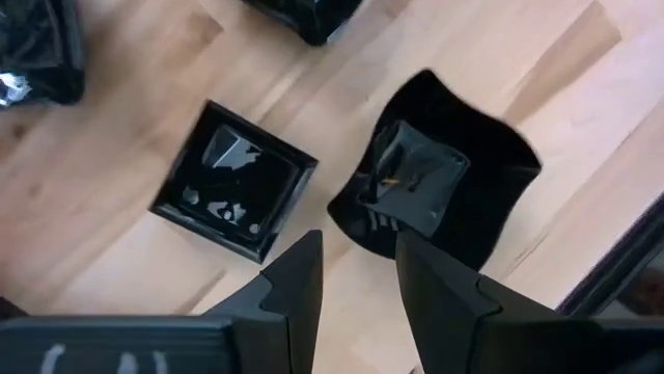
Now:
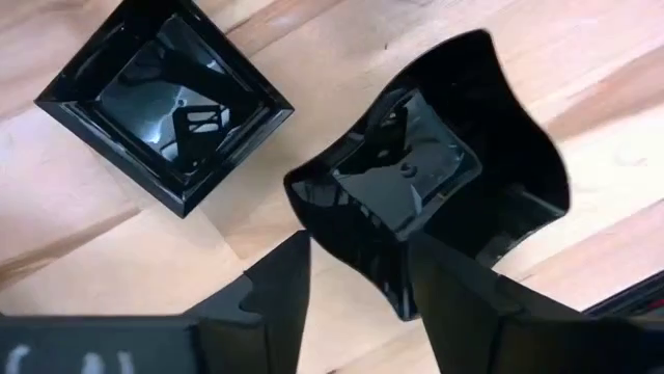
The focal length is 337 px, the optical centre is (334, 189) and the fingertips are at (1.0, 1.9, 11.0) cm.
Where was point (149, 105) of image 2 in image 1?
[217, 190]
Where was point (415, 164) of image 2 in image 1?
[415, 171]
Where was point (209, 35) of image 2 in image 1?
[248, 131]
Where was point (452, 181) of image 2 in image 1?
[452, 178]
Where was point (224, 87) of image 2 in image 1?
[264, 162]
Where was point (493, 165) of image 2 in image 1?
[476, 156]
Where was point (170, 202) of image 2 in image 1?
[249, 255]
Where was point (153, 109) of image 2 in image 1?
[219, 193]
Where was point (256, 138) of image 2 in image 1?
[297, 190]
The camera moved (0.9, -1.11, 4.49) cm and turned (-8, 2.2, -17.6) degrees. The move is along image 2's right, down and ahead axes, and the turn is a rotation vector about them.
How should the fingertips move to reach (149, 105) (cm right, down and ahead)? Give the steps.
Same point in image 1: (217, 190)
Lens distortion: small
Corrected for the turn = (217, 190) rotated by (8, -2.2, 17.6) degrees = (213, 104)
Shift in x = 213 - 149 = 64 px
Pixels from centre = 213 - 334 = -121 px
Depth = (focal length * move right - pixels from centre * move ahead) / shift = (337 * 0.9 - (-121) * 4.49) / 64 = (303.3 - (-543.29)) / 64 = 846.59 / 64 = 13.2 cm
Right of the camera = (x - centre x) * depth / focal length = (149 - 334) * 13.2 / 337 = -7.2 cm
Down from the camera = (y - centre y) * depth / focal length = (105 - 189) * 13.2 / 337 = -3.3 cm
Offset = (right, down, depth) - fingertips = (-7.2, -3.3, 13.2) - (1.0, 1.9, 11.0) = (-8.2, -5.2, 2.2) cm
Would the fingertips close on that exact spot? no
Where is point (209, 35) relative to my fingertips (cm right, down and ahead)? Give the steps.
Same point in image 1: (248, 131)
Lens distortion: small
Corrected for the turn = (248, 131) rotated by (8, -2.2, 17.6) degrees = (261, 54)
Shift in x = 261 - 209 = 52 px
Pixels from centre = 261 - 334 = -73 px
Depth = (focal length * move right - pixels from centre * move ahead) / shift = (337 * 0.9 - (-73) * 4.49) / 52 = (303.3 - (-327.77)) / 52 = 631.07 / 52 = 12.1 cm
Right of the camera = (x - centre x) * depth / focal length = (209 - 334) * 12.1 / 337 = -4.5 cm
Down from the camera = (y - centre y) * depth / focal length = (35 - 189) * 12.1 / 337 = -5.5 cm
Offset = (right, down, depth) - fingertips = (-4.5, -5.5, 12.1) - (1.0, 1.9, 11.0) = (-5.5, -7.4, 1.1) cm
Would the fingertips close on that exact spot? no
